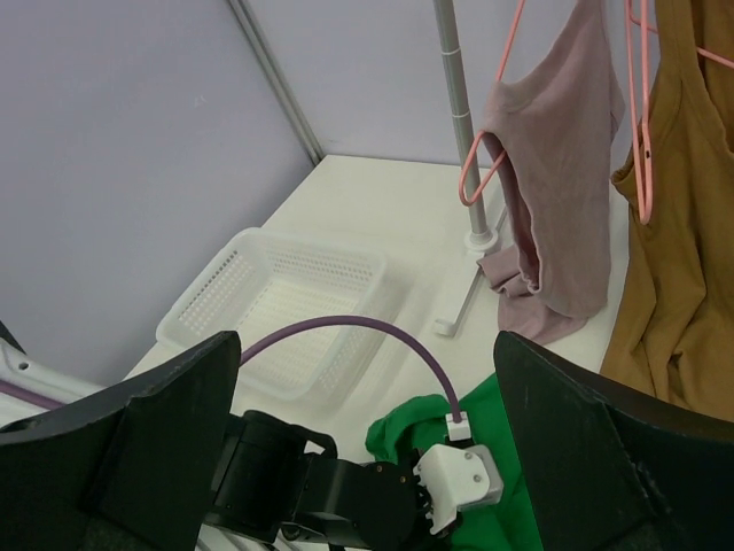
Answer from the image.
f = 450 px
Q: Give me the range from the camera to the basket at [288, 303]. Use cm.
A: approximately 82.3cm
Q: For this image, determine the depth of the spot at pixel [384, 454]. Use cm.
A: approximately 55.9cm
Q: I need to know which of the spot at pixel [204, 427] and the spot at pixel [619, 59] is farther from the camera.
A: the spot at pixel [619, 59]
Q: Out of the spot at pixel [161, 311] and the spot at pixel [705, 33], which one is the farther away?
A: the spot at pixel [161, 311]
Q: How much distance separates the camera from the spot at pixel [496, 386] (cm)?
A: approximately 56.9cm
